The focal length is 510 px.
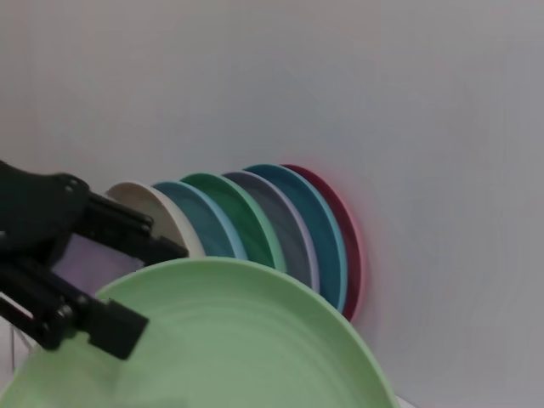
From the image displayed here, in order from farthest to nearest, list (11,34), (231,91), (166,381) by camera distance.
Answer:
(11,34), (231,91), (166,381)

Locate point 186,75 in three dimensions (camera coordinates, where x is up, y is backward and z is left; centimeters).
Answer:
(15.3, -60.7, 10.7)

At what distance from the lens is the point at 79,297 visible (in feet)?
0.72

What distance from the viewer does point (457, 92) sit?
0.39m

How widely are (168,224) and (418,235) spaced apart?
207 mm

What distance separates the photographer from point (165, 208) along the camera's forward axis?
36.3cm

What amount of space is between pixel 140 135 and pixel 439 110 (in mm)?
425

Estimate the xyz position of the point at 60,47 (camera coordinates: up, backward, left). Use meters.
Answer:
(0.244, -0.802, 0.335)

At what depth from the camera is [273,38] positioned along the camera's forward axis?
507mm

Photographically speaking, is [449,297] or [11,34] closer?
[449,297]

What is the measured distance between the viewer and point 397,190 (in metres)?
0.44

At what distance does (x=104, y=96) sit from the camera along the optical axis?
0.74 metres

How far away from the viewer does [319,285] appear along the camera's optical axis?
424 mm

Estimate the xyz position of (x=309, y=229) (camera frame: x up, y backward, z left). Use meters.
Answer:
(-0.020, -0.438, -0.027)

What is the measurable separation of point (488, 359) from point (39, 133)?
765 millimetres

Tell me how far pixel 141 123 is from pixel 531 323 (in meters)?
0.52

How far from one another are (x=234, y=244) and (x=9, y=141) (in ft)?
2.12

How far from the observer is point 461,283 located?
41.2cm

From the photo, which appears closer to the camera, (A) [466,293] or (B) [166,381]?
(B) [166,381]

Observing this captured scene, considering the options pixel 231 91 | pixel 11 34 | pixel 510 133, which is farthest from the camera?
pixel 11 34

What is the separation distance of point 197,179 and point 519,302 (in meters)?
0.27

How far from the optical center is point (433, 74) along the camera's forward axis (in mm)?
400

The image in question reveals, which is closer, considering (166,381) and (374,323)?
(166,381)
